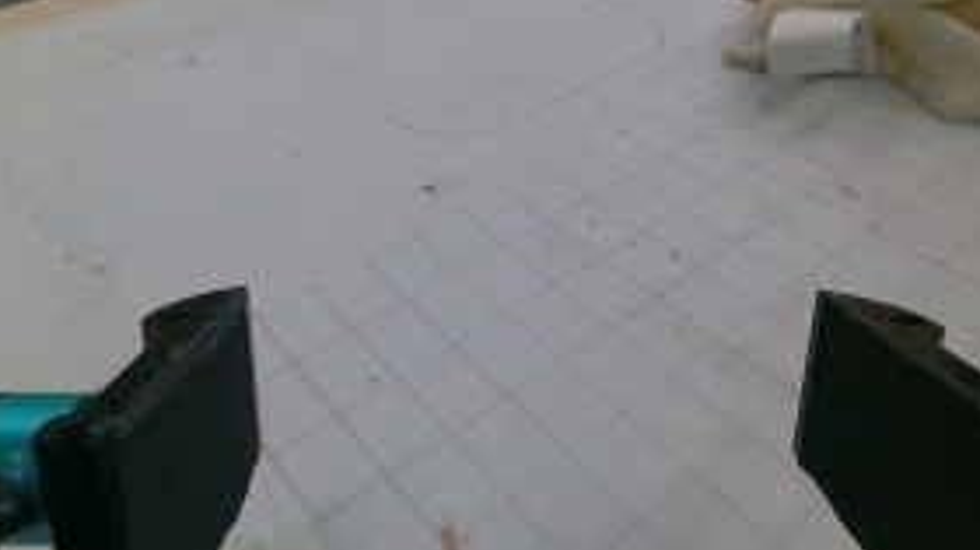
How long do you think the white tag is?
(a) 0.9 inches (b) 0.5 inches (c) 1.6 inches (d) 2.9 inches
Answer: (c)
For my lab report, what is the width of the white tag?
(a) 0.5 inches (b) 1.0 inches (c) 2.0 inches (d) 4.2 inches
Answer: (b)
What's the camera depth reading for the white tag?
(a) 12.0 inches (b) 5.1 inches (c) 3.3 inches (d) 7.8 inches
Answer: (a)
